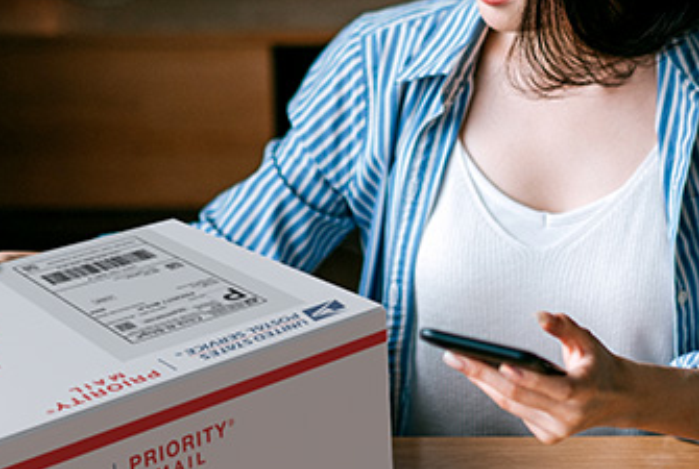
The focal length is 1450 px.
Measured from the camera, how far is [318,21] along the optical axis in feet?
8.24

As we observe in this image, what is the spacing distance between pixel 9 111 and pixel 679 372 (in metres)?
1.66

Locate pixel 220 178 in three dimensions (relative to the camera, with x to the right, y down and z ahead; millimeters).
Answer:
(-231, -101, 2588)

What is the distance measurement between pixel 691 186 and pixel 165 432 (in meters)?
0.62

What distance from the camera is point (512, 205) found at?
1327 millimetres

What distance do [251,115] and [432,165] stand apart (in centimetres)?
123

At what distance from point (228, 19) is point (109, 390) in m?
1.76

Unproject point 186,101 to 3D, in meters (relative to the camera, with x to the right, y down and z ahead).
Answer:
(-0.29, -0.23, 2.54)

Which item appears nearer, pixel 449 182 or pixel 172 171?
pixel 449 182

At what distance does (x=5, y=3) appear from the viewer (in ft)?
8.70

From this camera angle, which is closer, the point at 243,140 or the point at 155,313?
the point at 155,313

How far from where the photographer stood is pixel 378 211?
139cm

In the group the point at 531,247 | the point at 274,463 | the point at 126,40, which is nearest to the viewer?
the point at 274,463

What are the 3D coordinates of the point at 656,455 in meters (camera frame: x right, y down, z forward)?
(0.24, 0.17, 1.14)

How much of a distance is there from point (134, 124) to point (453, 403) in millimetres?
1317

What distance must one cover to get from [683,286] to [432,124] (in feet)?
0.90

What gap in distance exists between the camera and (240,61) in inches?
98.8

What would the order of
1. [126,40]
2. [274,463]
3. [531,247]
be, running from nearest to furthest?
[274,463] → [531,247] → [126,40]

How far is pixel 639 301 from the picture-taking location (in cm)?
131

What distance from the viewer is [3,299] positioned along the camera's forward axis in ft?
3.22

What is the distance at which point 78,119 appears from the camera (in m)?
2.54

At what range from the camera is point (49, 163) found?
2572mm
